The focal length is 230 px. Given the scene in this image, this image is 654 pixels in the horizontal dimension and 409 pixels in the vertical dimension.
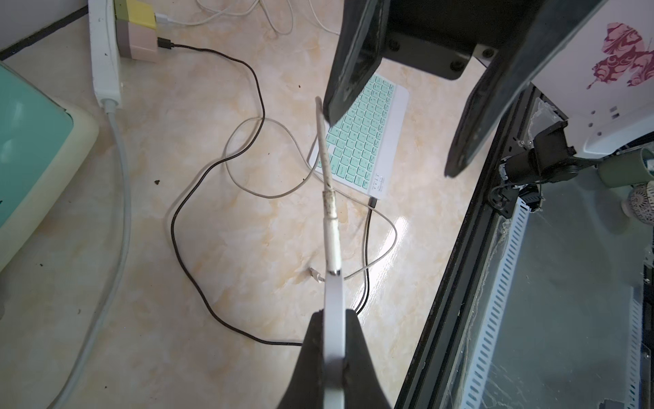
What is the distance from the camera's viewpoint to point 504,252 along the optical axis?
46.0 cm

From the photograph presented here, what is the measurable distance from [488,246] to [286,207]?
401 mm

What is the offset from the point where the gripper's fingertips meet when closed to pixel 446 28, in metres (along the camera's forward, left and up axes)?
(0.036, -0.068, 0.141)

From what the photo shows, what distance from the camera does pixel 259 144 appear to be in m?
0.373

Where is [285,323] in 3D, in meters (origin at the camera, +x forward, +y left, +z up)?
(0.320, 0.062, -0.165)

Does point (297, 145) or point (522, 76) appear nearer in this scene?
point (522, 76)

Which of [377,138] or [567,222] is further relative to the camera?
[567,222]

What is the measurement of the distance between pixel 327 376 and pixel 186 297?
0.994 ft

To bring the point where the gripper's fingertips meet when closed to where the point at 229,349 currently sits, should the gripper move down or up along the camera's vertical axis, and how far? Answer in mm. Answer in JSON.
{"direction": "down", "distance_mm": 133}

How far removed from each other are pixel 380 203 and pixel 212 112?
31.4cm

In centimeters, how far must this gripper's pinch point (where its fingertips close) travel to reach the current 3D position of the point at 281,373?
27.6

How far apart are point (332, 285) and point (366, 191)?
334mm

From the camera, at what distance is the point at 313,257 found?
355 mm

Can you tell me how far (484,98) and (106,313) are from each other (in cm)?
40.8

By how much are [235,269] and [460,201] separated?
0.433m

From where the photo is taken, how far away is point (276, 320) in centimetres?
31.7

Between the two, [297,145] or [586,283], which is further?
[586,283]

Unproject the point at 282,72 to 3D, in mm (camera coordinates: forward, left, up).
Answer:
(418, 86, 214)

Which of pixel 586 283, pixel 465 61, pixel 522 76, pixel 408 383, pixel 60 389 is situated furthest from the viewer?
pixel 586 283

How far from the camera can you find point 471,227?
45.5 centimetres

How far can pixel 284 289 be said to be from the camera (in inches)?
13.00

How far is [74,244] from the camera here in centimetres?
27.5

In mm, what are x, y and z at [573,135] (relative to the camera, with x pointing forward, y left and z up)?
(372, -400, 95)

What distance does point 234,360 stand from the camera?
0.292 m

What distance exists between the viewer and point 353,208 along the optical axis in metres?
0.395

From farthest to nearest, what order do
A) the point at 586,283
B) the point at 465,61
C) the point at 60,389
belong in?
the point at 586,283
the point at 60,389
the point at 465,61

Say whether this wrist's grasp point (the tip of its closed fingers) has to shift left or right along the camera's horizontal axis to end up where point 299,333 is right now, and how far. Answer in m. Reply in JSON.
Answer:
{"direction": "left", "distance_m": 0.042}
